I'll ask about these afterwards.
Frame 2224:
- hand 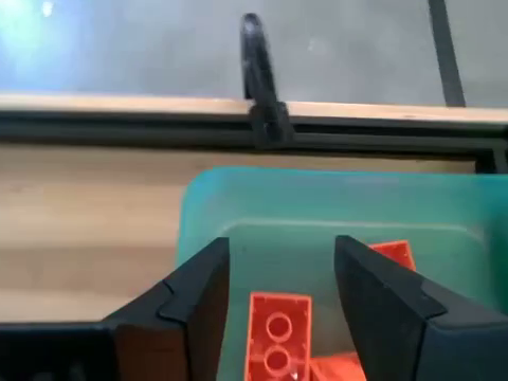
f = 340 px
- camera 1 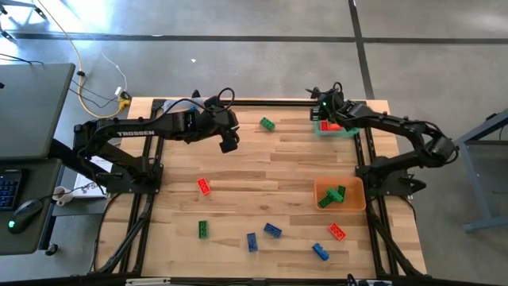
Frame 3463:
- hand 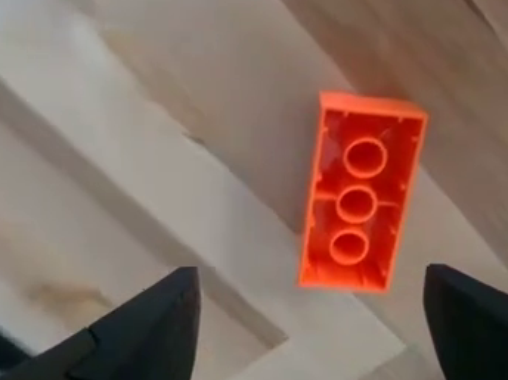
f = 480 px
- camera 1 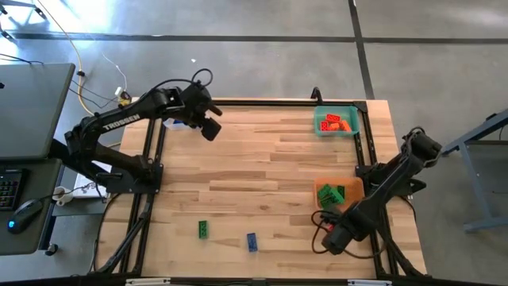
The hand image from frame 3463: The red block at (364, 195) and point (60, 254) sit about 12.2 cm from each other.
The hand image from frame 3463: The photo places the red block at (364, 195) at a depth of 15.6 cm.
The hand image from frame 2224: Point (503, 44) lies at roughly 133.4 cm from the camera.
